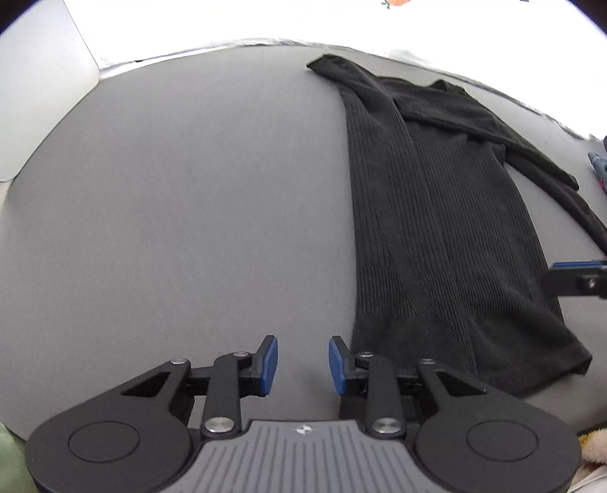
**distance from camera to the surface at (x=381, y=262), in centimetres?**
21.2 cm

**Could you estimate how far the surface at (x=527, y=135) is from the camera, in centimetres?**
37.9 cm

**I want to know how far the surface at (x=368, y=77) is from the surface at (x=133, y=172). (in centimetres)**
34.9 cm

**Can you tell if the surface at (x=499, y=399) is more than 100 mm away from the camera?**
no

